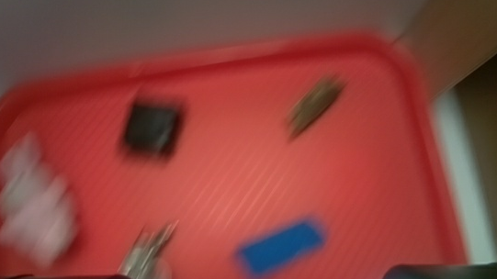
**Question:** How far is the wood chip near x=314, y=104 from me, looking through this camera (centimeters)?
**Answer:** Depth: 27 centimeters.

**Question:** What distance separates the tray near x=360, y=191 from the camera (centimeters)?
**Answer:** I'd estimate 27 centimeters.

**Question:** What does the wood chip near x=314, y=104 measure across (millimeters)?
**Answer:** My estimate is 23 millimeters.

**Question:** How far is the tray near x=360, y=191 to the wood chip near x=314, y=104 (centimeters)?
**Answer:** Best guess: 9 centimeters.

